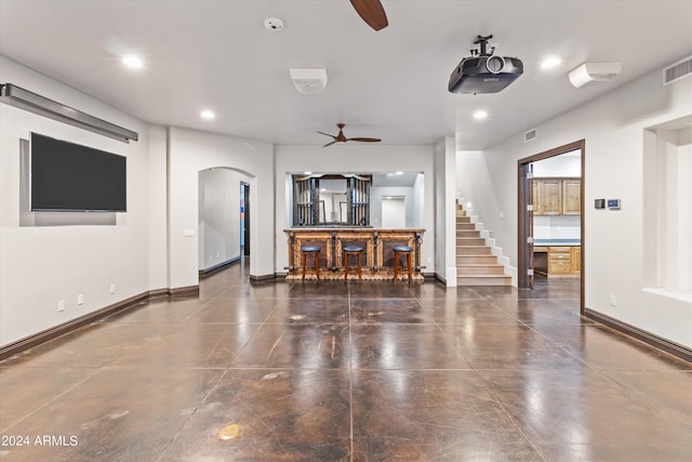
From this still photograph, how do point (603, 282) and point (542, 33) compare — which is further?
point (603, 282)

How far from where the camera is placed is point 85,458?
1.94 meters

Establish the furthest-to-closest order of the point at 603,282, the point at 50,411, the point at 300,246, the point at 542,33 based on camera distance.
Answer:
the point at 300,246 > the point at 603,282 > the point at 542,33 > the point at 50,411

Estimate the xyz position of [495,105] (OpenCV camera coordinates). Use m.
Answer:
(2.17, -1.82, 4.91)

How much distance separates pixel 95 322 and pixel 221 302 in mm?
1671

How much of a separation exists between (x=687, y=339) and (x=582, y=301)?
1513 mm

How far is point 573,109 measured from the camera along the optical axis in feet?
16.3

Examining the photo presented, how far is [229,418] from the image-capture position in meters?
2.32

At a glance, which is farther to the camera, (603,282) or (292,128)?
(292,128)

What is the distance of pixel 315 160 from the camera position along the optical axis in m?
7.62

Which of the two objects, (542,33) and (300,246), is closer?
(542,33)

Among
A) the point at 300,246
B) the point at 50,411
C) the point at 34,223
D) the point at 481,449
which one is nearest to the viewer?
the point at 481,449

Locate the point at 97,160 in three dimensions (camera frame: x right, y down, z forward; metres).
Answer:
(-3.28, -0.93, 4.48)

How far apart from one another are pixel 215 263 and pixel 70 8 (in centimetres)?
703

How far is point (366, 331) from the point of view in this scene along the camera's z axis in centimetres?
409

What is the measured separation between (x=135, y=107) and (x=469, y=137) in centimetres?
595

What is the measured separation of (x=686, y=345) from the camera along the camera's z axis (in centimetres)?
333

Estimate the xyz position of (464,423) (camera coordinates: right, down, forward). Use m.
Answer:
(0.79, 1.29, 2.27)

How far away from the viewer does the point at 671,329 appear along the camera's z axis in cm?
348

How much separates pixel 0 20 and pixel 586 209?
6606 mm

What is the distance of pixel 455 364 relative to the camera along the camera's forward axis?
3188mm

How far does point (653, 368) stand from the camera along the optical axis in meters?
3.10

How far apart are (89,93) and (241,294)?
3.70 meters
